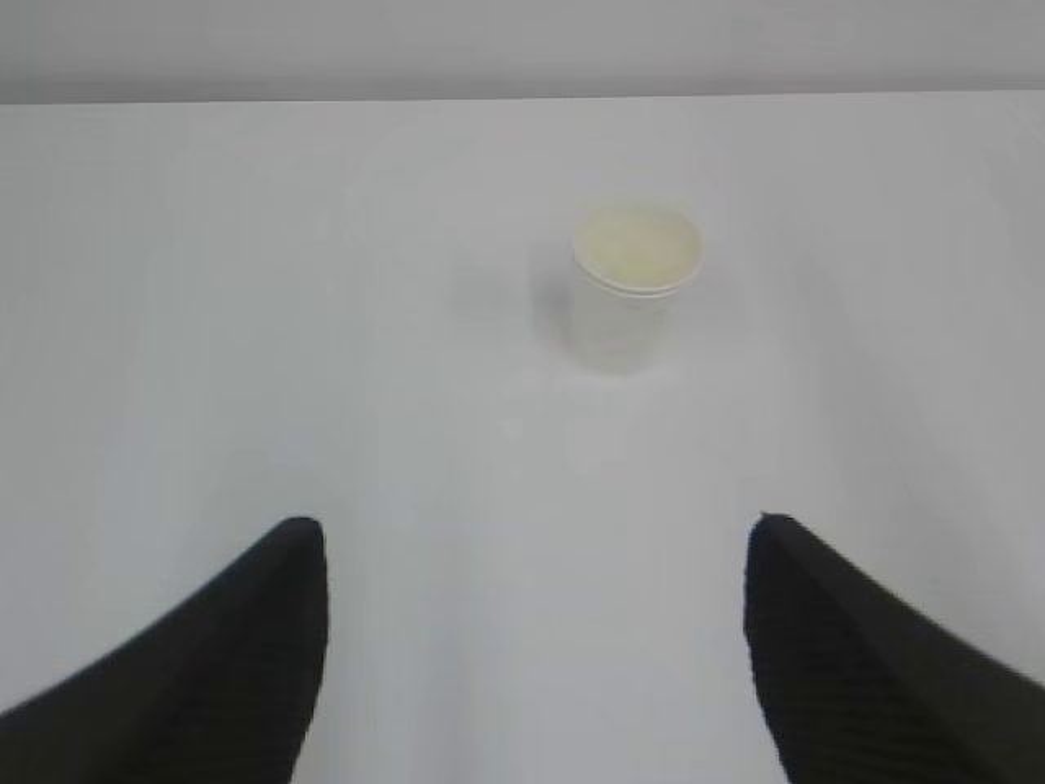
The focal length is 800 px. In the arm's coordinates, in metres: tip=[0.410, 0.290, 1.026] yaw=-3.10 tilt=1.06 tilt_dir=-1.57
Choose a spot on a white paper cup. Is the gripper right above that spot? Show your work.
White paper cup: at (637, 252)
Where the gripper would land: below the image
Offset right in the image ≈ 0.077 m
Offset up in the image ≈ 0.293 m
Image right, in the arm's axes = (cos(yaw), sin(yaw)) = (cos(-3.10), sin(-3.10)) = (-0.999, -0.042)
Image up, in the arm's axes = (-sin(yaw), cos(yaw)) = (0.042, -0.999)
Move = offset right · image right + offset up · image up = 0.077 · (-0.999, -0.042) + 0.293 · (0.042, -0.999) = (-0.065, -0.296) m
New position = tip + move = (0.410, 0.290) + (-0.065, -0.296) = (0.345, -0.006) m
Length of the move = √((-0.065)² + (-0.296)²) = 0.303 m
Lined up (within 0.02 m)? 0.303 ≥ 0.02, so no
